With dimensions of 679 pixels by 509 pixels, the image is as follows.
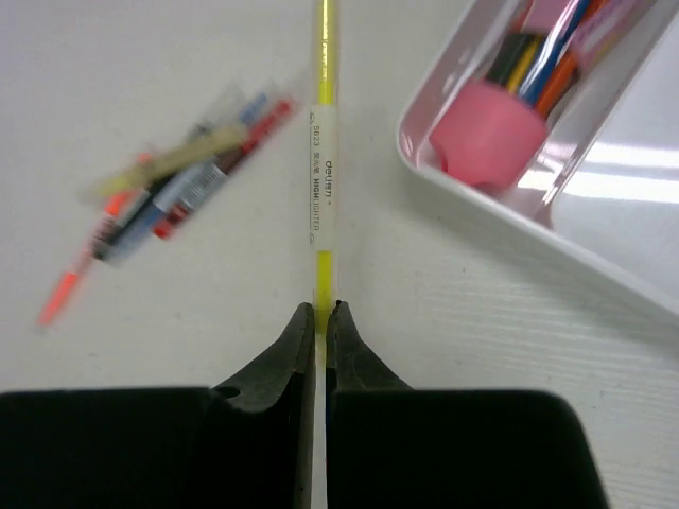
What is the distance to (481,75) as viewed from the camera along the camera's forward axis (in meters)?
0.174

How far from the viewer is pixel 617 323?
0.604ft

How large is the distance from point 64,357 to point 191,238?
12.7cm

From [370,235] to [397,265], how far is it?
0.021 metres

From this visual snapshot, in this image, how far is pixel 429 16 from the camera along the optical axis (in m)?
0.216

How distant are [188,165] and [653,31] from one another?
238 millimetres

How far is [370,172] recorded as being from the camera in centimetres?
22.1

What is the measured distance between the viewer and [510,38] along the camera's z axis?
169 mm

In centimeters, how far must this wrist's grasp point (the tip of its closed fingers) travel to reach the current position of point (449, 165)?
7.9

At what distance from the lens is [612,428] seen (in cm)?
18.3

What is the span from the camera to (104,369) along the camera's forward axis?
0.879 feet

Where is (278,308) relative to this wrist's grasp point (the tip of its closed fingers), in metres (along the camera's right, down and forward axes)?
(-0.030, 0.009, 0.084)

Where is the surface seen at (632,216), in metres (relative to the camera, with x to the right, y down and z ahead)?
(0.127, -0.018, 0.180)

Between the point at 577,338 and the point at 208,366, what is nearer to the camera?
the point at 577,338

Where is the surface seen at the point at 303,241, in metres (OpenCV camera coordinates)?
(-0.021, -0.009, 0.231)

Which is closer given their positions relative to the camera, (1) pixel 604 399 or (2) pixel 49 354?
(1) pixel 604 399

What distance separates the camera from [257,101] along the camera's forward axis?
0.242 meters

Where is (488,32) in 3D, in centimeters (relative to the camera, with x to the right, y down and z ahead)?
(6.4, -9.9, 18.2)

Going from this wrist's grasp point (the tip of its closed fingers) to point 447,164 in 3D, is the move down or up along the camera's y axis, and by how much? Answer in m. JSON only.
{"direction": "up", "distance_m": 0.057}

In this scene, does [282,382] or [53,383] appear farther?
[53,383]

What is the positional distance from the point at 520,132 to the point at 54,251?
0.297 m

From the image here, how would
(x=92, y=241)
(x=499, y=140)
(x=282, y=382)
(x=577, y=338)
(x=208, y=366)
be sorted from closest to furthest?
(x=282, y=382) < (x=499, y=140) < (x=577, y=338) < (x=208, y=366) < (x=92, y=241)

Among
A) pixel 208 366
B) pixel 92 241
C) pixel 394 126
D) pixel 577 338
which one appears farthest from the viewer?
pixel 92 241

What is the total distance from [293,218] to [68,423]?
204mm

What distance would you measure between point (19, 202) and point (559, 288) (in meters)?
0.352

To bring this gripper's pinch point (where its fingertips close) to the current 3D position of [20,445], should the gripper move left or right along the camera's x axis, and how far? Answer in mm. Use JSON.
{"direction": "left", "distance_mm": 19}

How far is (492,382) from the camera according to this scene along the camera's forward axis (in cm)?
19.8
